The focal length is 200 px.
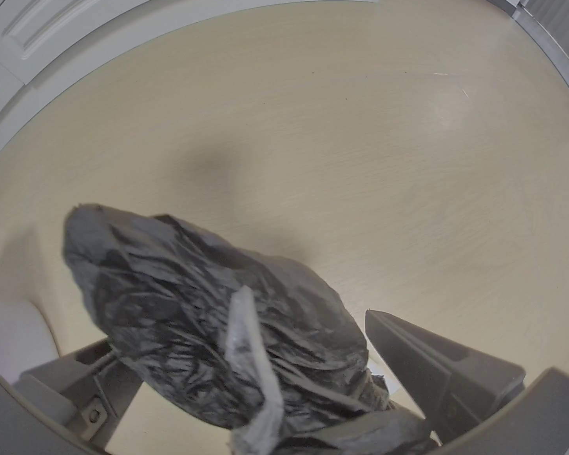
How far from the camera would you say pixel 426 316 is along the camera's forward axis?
0.571 ft

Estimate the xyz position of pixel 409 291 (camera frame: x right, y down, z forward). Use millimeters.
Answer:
(122, 63, 178)

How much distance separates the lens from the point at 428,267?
0.183 metres

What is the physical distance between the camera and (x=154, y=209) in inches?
7.38

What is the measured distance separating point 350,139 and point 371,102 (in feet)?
0.231

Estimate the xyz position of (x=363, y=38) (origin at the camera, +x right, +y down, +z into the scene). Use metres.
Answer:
(0.139, -0.310, 0.248)

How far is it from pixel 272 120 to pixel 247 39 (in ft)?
0.608

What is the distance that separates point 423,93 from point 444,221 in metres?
0.189

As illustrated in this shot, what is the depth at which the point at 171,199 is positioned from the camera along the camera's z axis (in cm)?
18.9

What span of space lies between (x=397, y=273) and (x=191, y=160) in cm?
23.9

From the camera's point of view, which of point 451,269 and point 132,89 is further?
point 132,89

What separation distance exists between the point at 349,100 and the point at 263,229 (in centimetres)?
18.9

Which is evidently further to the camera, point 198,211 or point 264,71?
point 264,71

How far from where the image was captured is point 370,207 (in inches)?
7.58

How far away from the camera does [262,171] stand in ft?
0.645

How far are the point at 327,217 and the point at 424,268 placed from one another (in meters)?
0.114

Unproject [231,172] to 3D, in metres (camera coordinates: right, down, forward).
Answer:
(-0.053, -0.055, 0.196)

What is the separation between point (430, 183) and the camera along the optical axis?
0.654ft

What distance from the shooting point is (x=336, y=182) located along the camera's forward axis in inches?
7.72

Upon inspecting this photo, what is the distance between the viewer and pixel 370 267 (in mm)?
182

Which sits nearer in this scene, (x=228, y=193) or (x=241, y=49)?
(x=228, y=193)
